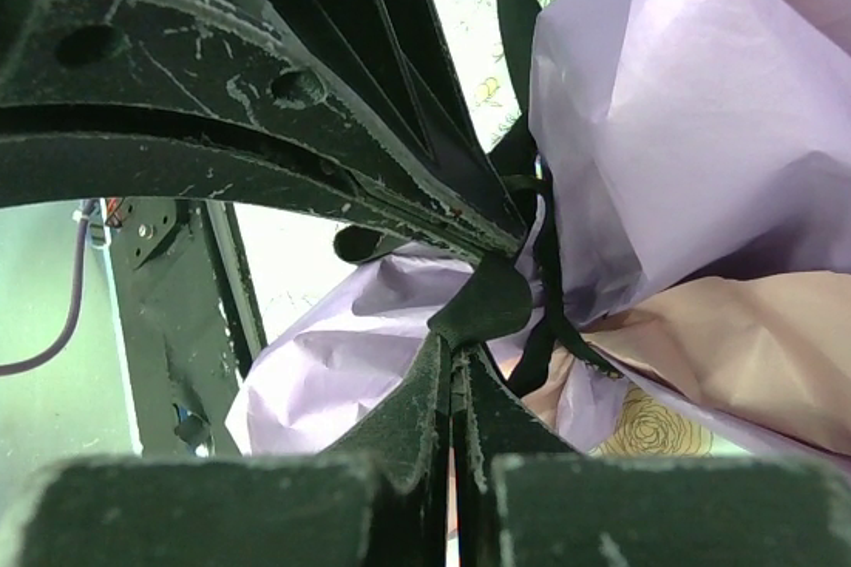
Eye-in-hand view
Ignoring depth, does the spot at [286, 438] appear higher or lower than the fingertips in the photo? The spot at [286, 438] is lower in the photo.
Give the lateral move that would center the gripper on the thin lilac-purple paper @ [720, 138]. Approximately 41 millimetres to the right.
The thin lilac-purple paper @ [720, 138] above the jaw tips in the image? Yes.
